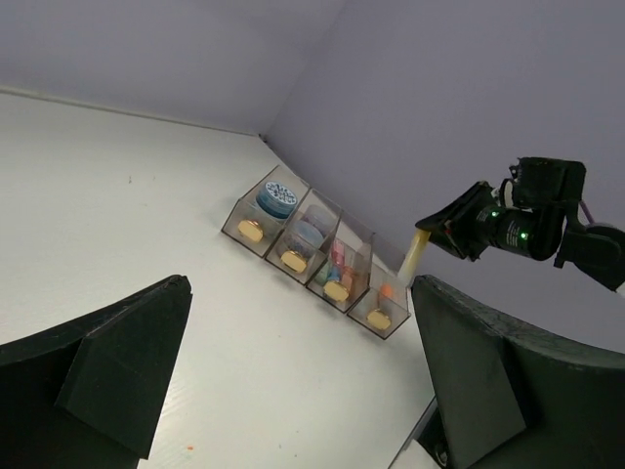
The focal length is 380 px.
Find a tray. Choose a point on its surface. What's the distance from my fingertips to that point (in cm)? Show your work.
Where the fingertips would meet: at (300, 282), depth ≈ 14.9 cm
Tray: at (235, 220), depth ≈ 57.2 cm
Ahead = object depth - fingertip depth = 57.2 - 14.9 = 42.3 cm
Right of the fingertips ≈ -11.3 cm
Down from the fingertips ≈ -4.6 cm
Distance = √(ahead² + right² + down²) = √(42.3² + (-11.3)² + (-4.6)²) = 44.0 cm
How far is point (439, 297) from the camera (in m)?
0.12
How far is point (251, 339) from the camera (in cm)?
45.2
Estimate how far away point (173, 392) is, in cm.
34.9
